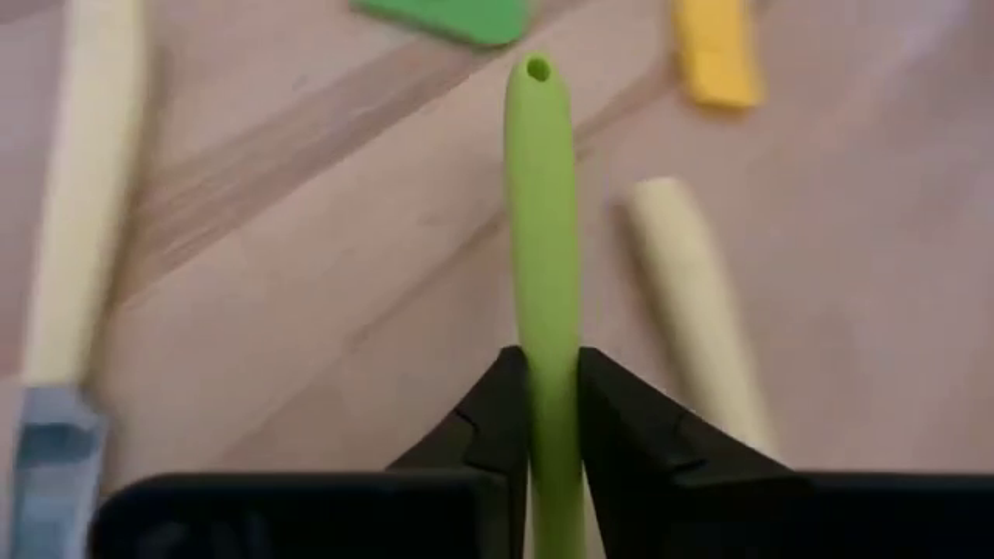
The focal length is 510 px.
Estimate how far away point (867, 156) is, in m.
0.194
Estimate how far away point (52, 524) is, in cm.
10.7
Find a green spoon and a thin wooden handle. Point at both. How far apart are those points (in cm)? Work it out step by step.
Green spoon: pixel (539, 171), depth ≈ 10.3 cm
Thin wooden handle: pixel (104, 70), depth ≈ 13.8 cm
Offset across the image ≈ 12.3 cm
Depth offset = 13.8 - 10.3 = 3.5 cm
Straight-line distance = √(offset across the image² + depth offset²) = √(12.3² + 3.5²) = 12.8 cm
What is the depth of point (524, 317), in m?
0.102
